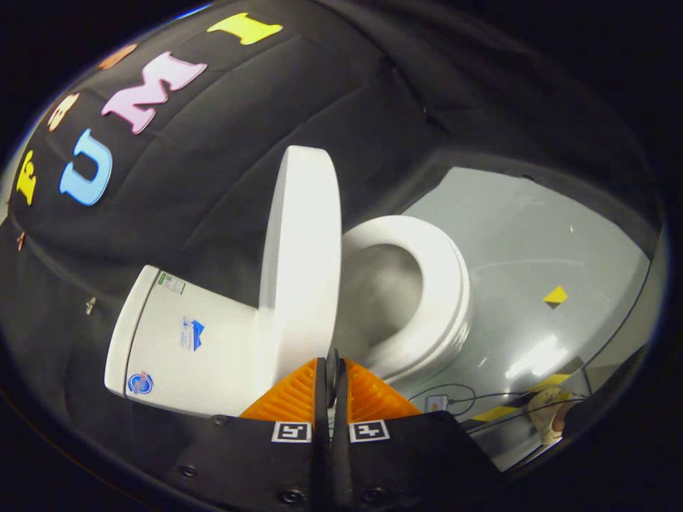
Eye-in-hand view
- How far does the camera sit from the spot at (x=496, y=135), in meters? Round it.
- 0.60 meters.
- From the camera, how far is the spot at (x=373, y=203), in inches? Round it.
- 36 inches.
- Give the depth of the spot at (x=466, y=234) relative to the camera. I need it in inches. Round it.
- 26 inches.
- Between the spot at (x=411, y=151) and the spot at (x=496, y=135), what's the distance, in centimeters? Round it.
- 36 centimeters.
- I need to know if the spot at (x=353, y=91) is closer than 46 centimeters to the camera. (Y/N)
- N.
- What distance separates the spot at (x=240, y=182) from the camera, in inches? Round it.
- 27 inches.
